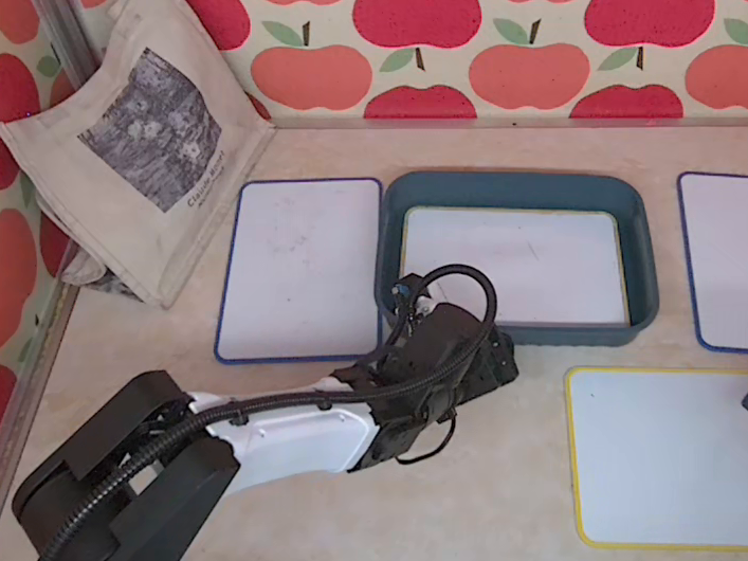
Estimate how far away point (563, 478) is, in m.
0.88
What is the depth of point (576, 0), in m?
1.11
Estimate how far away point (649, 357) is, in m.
0.98
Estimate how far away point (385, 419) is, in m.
0.64
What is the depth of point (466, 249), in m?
1.07
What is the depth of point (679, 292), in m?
1.04
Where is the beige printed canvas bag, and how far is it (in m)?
(134, 173), 1.041 m
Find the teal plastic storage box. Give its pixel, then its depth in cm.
(544, 191), 106.8 cm
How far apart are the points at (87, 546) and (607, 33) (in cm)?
95.3
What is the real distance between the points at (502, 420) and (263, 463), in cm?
45.6
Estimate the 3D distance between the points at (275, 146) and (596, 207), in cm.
49.9
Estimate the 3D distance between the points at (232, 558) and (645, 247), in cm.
61.4
